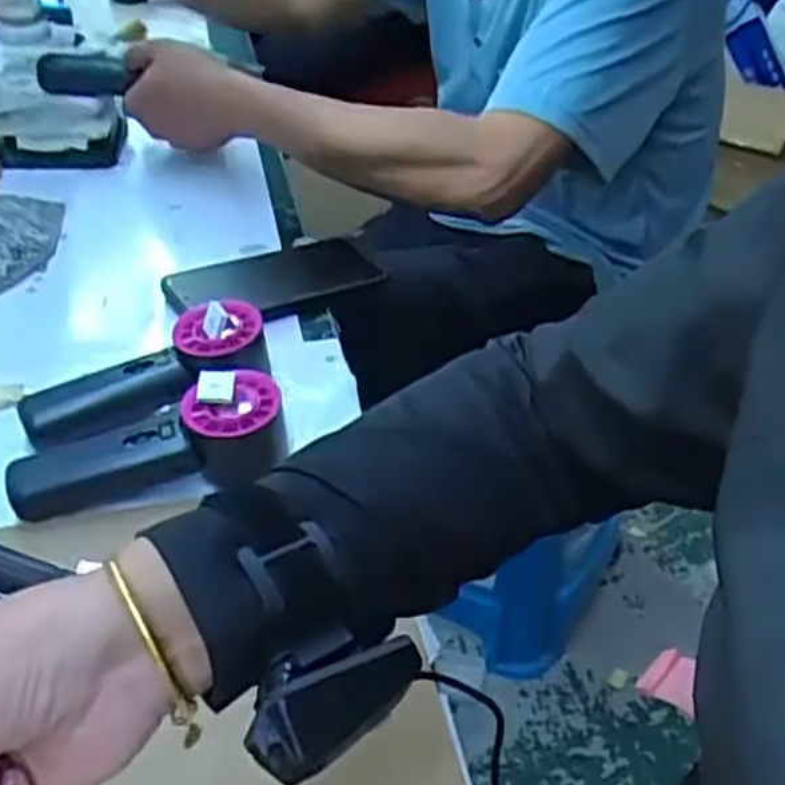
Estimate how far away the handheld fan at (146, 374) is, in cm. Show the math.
Edges: (18, 417), (263, 325)
Real size: about 16.8 cm
Apparent size = sqrt((263 - 18)^2 + (417 - 325)^2) = 262 px
Focal length: about 900 px
Distance = focal length * real size / apparent size = 900 * 16.8 / 262 = 57.7 cm
